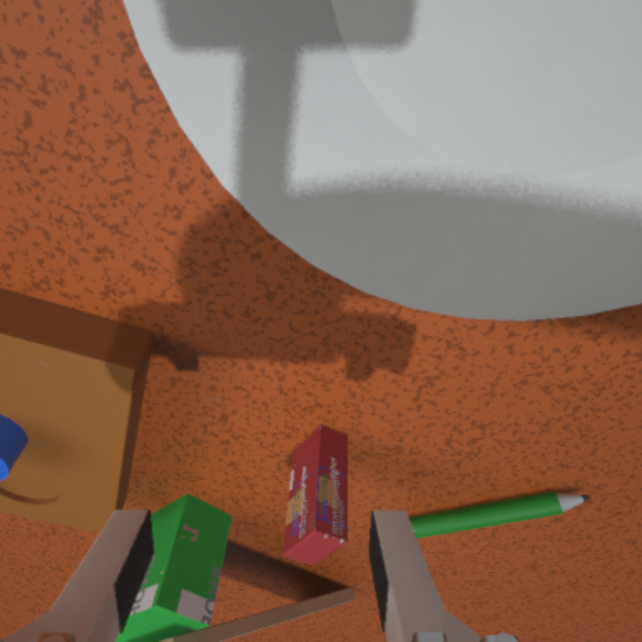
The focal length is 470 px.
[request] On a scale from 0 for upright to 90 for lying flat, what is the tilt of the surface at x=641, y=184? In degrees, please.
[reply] 70
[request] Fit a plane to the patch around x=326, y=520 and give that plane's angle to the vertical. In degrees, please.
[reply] 0
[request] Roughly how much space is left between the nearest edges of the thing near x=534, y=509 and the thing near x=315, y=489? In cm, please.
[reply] 6.9
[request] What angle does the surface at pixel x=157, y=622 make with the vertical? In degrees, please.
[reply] 90
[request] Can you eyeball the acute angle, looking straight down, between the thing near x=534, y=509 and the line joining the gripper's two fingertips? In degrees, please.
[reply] 29
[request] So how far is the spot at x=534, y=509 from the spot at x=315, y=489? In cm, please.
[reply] 12.9
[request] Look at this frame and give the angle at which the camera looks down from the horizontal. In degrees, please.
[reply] 50
